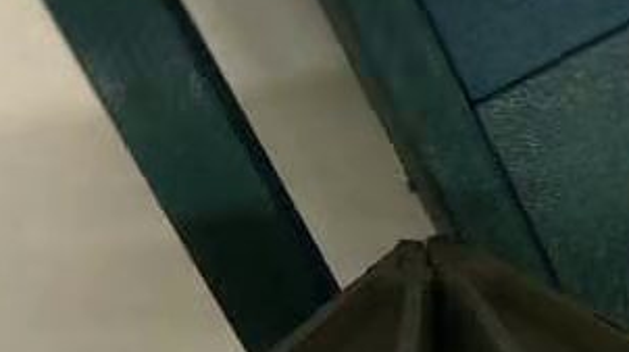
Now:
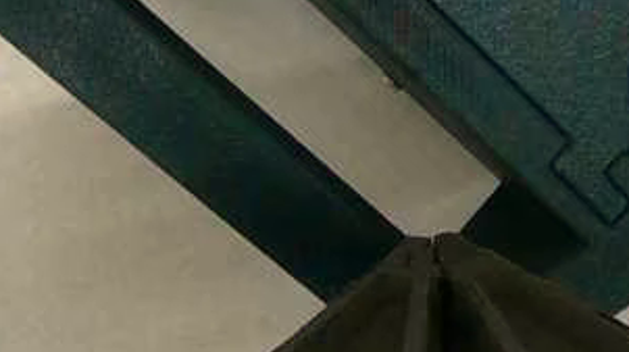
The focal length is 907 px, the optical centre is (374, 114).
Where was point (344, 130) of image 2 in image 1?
hidden
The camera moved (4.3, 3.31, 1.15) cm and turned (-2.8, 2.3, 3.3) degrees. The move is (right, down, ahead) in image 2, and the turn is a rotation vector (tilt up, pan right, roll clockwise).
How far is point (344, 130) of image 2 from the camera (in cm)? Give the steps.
In image 1: hidden, so can't triangulate
Depth ≈ 23.5 cm
